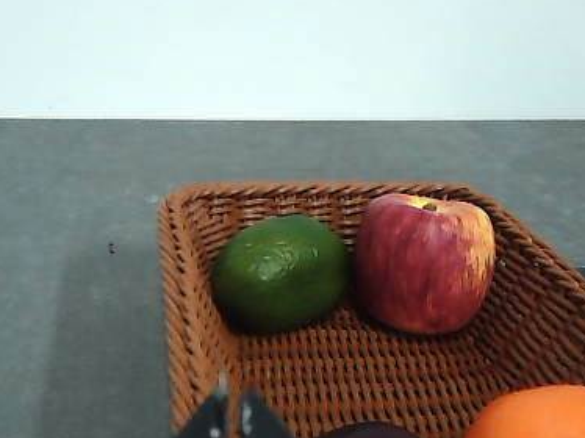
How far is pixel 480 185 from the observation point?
0.62 m

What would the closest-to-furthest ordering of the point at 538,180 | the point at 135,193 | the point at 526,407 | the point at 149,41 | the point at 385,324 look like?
1. the point at 526,407
2. the point at 385,324
3. the point at 135,193
4. the point at 538,180
5. the point at 149,41

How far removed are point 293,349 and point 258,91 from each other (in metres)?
0.42

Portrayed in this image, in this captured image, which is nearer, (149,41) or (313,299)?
(313,299)

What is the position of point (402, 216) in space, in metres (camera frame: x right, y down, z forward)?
(0.055, -0.001, 0.361)

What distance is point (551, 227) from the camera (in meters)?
0.56

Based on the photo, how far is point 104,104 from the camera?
2.332ft

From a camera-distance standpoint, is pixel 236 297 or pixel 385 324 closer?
pixel 236 297

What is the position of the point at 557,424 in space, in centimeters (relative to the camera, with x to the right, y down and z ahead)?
(8.7, 6.8, 24.0)

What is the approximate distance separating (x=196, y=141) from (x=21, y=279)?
28.7 centimetres

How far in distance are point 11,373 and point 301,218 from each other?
0.17 meters

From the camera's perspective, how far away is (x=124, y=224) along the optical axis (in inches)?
19.82

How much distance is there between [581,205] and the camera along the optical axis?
597 millimetres

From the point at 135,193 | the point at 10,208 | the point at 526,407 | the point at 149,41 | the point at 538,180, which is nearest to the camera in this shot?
the point at 526,407

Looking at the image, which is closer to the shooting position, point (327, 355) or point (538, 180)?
point (327, 355)

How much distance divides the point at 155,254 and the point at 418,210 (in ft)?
0.61

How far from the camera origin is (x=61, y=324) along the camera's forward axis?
1.259 ft

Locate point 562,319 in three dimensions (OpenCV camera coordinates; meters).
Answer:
(0.124, 0.047, 0.338)

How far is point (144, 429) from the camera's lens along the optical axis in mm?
316

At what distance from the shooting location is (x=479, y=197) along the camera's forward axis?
1.398 ft

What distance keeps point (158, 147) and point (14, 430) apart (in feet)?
1.27

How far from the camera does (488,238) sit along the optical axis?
36.4 centimetres

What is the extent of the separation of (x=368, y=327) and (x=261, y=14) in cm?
41.5
